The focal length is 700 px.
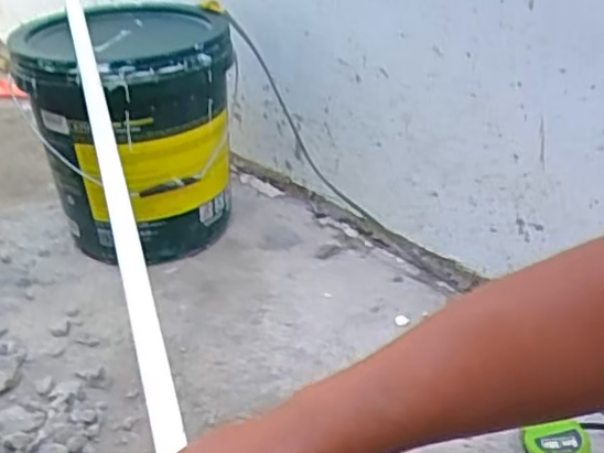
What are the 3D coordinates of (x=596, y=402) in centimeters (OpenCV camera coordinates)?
(16.1, 9.7, 37.7)

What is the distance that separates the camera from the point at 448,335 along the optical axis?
1.289 ft

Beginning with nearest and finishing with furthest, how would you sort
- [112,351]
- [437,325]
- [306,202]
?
[437,325] < [112,351] < [306,202]

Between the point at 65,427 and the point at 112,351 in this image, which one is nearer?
the point at 65,427

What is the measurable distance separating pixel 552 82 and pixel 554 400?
49.7cm

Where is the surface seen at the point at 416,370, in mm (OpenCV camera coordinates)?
(64, 81, 391)

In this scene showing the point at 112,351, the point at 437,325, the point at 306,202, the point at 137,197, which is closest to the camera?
the point at 437,325

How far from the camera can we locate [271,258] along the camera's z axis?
106.9cm

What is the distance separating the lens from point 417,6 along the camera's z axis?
34.97 inches

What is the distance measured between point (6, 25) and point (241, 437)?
1.902 metres

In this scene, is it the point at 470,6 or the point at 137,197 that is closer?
the point at 470,6

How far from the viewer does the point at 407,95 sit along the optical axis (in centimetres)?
93.6

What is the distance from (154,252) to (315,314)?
10.65 inches

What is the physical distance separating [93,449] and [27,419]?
84 millimetres

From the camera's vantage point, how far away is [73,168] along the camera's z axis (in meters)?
0.984

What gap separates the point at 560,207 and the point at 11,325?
722mm

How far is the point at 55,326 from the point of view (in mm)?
946

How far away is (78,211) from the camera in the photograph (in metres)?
1.047

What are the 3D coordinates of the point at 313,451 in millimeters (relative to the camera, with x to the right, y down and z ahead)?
(6, 124, 383)

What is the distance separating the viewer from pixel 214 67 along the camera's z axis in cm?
97.0

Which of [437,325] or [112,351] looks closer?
[437,325]

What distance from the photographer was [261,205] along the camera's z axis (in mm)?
1213

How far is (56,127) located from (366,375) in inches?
27.98
